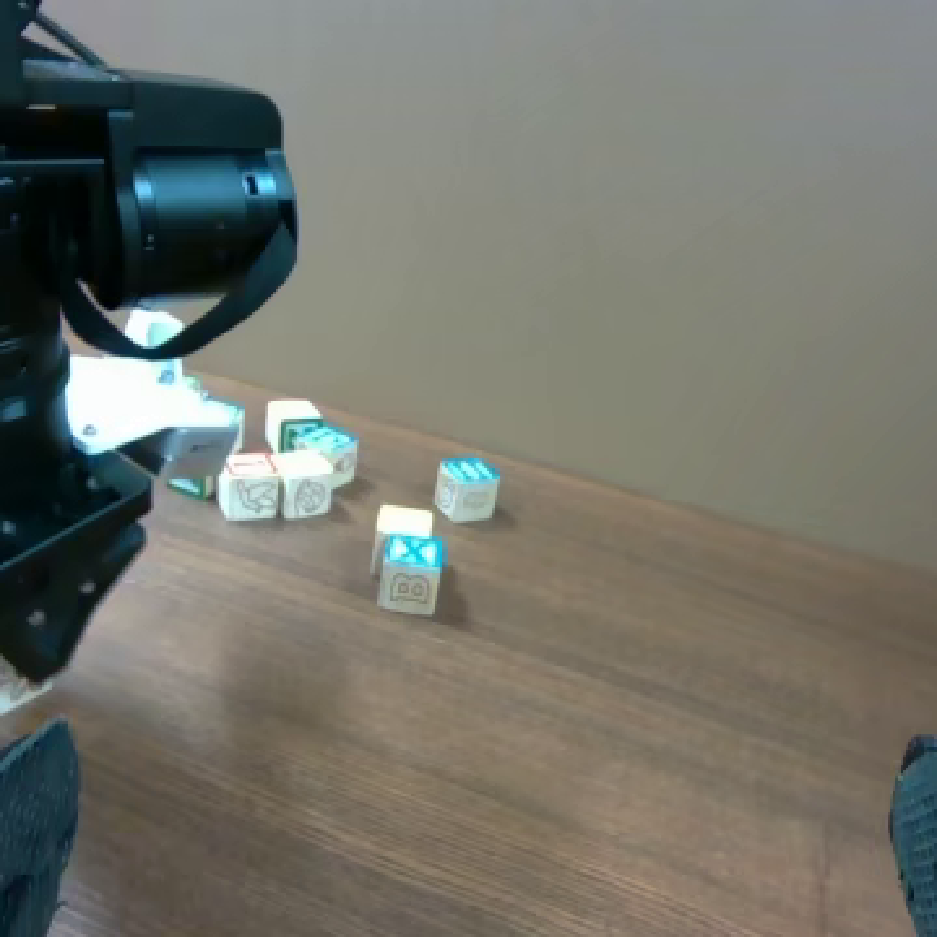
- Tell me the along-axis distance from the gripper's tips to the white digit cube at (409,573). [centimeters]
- Along where the gripper points, the separation between its tips and the white digit cube at (409,573) is 30.3 cm.
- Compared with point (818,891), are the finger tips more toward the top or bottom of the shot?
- The finger tips are nearer the top of the shot than point (818,891).
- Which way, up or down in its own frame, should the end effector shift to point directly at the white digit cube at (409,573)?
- For pointing at the white digit cube at (409,573), the required vertical shift in the gripper's own frame is down.
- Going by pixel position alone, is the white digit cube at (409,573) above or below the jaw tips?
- In the image, the white digit cube at (409,573) is above the jaw tips.
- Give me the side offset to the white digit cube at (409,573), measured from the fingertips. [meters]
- Measured left/right from the fingertips, the white digit cube at (409,573) sits 0.042 m to the left.
